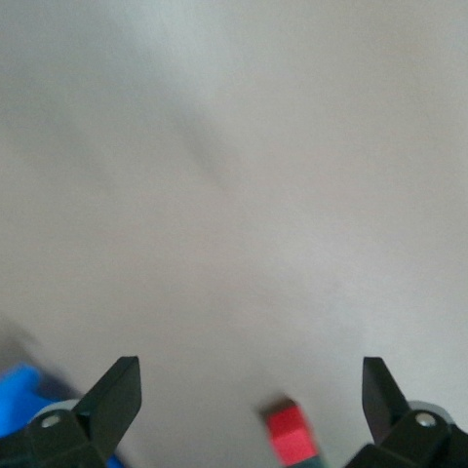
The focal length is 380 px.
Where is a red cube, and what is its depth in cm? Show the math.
Location: (288, 435)
Opposite edges: (271, 444), (308, 428)
Span in the image = sqrt((308 - 271)**2 + (444 - 428)**2) = 40 px
Real span ~ 3.8 cm
Distance = focal length * real span / span in the image = 380 * 3.8 / 40 = 36.1 cm
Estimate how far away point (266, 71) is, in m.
0.322
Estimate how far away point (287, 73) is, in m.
0.323
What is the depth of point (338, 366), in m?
0.378
